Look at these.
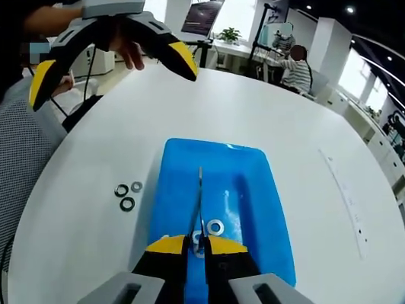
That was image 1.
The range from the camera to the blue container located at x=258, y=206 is 17.3cm.
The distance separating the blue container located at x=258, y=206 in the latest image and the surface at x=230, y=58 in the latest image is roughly 307.2cm.
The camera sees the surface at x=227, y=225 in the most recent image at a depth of 16.9cm.
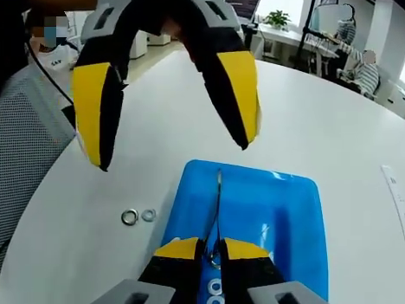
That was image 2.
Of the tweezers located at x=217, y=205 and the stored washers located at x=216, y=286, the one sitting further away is the tweezers.
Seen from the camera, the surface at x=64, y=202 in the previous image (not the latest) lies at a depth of 14.4cm.
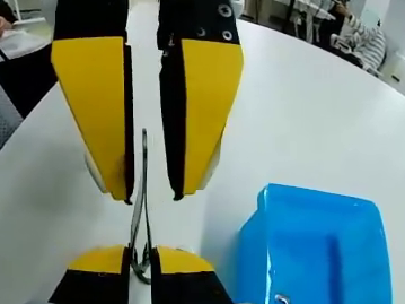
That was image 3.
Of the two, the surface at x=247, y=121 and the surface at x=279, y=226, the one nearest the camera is the surface at x=279, y=226.
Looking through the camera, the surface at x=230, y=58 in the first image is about 260.5cm away.
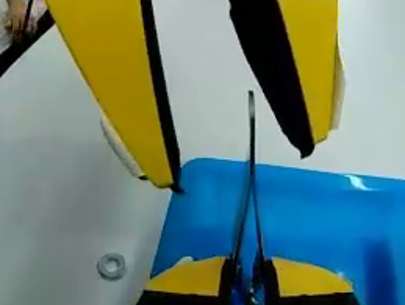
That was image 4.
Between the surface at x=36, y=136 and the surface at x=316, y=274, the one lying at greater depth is the surface at x=36, y=136.
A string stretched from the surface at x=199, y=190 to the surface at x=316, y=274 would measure 6.1cm.
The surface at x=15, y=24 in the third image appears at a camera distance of 59.9cm.
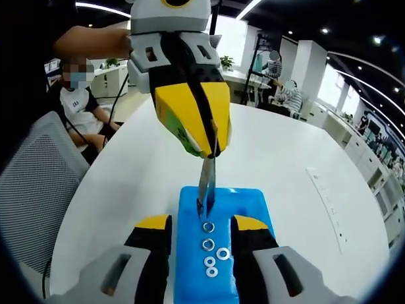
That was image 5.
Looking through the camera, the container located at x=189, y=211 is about 20.5cm away.
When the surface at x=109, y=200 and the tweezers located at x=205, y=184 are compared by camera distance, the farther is the surface at x=109, y=200.
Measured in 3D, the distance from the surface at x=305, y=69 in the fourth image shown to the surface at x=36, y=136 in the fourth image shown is 21.1cm.
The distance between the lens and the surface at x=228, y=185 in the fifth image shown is 26.3cm.
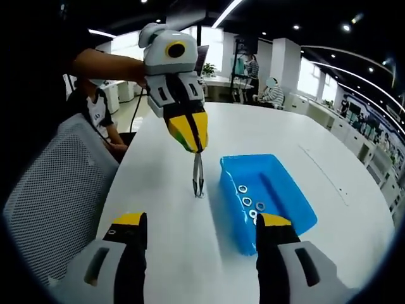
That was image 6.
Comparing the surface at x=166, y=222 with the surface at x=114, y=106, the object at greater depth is the surface at x=114, y=106.
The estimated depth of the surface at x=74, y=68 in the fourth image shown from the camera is 27.7cm.
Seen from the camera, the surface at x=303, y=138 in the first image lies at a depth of 35.8cm.
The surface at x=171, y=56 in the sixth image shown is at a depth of 13.8cm.
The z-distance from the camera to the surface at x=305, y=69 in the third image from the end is 6.9cm.
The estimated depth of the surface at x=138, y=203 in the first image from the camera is 17.2cm.
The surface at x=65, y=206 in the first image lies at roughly 14.0cm from the camera.
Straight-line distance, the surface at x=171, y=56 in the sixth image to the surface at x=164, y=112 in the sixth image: 7.9cm.
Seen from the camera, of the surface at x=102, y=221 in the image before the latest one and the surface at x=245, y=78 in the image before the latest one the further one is the surface at x=245, y=78 in the image before the latest one.
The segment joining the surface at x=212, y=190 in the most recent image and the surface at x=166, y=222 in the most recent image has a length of 10.1cm.
